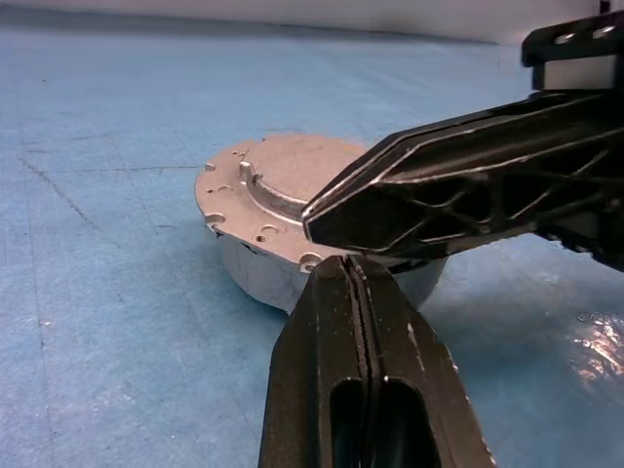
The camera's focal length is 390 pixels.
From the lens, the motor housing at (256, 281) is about 5.1 inches away.
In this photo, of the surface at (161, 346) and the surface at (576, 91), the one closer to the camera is the surface at (576, 91).
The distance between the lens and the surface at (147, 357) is 4.7 inches.
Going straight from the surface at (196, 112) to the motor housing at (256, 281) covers 8.0 inches.
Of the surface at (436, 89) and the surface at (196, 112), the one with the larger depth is the surface at (436, 89).
